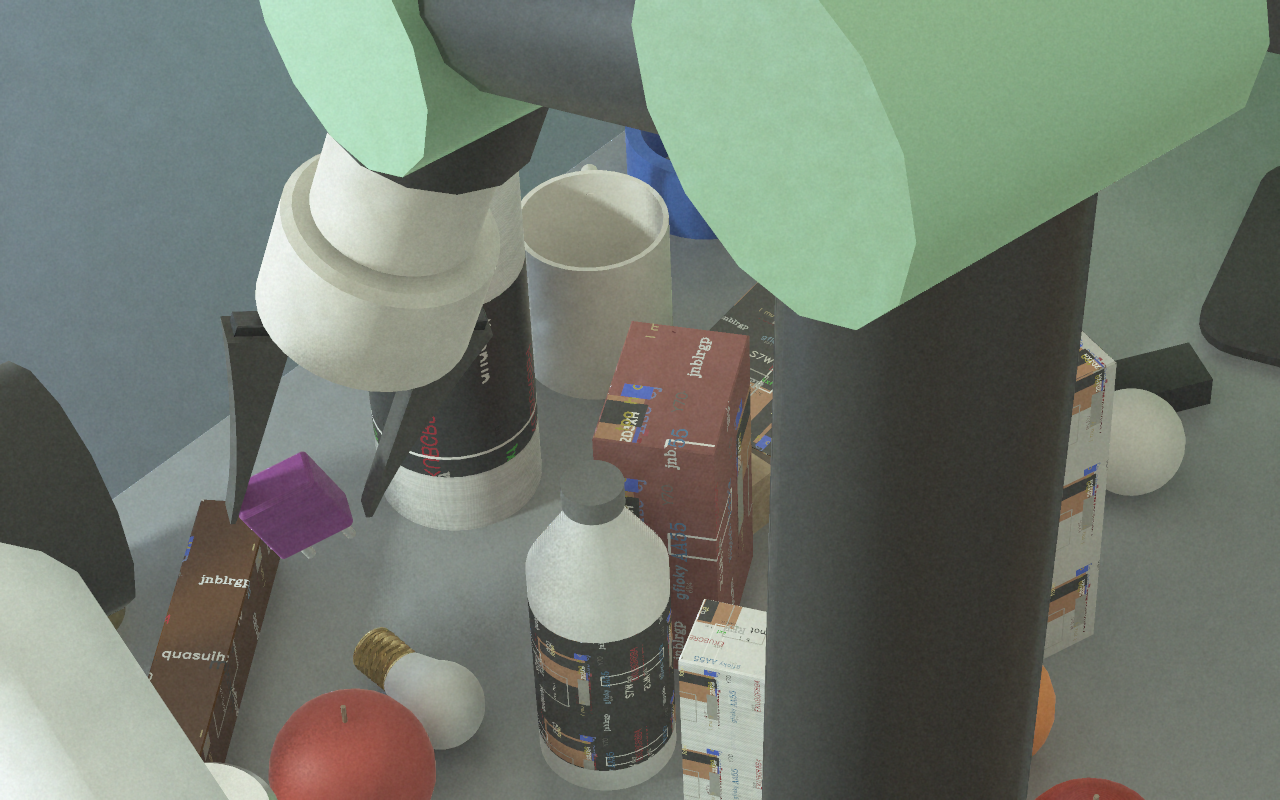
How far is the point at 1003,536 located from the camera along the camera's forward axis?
35.54 inches

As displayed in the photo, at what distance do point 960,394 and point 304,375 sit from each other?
105.4cm

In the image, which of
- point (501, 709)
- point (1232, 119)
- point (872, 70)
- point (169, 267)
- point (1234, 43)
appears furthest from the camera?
point (169, 267)

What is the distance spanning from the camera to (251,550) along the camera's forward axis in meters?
1.717

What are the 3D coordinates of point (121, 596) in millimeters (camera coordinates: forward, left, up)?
(1224, 190, -72)

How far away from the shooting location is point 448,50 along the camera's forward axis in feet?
3.542

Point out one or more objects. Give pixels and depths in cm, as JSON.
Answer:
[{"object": "mug", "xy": [595, 298], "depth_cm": 180.1}, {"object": "ball", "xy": [1143, 443], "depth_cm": 174.5}]

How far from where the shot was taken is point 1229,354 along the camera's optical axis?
186.1cm

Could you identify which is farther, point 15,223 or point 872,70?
point 15,223

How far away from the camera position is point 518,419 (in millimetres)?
1752

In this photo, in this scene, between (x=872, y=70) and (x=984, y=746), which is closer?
(x=872, y=70)

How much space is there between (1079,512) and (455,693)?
0.319m

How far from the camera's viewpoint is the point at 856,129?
0.767 m

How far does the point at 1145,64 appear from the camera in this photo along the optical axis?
793mm

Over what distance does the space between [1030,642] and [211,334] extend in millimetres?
1383

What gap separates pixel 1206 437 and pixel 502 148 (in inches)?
29.28

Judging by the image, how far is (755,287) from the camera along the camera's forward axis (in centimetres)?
186.3

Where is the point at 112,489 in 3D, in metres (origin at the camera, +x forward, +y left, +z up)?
(2.266, 0.357, -0.061)
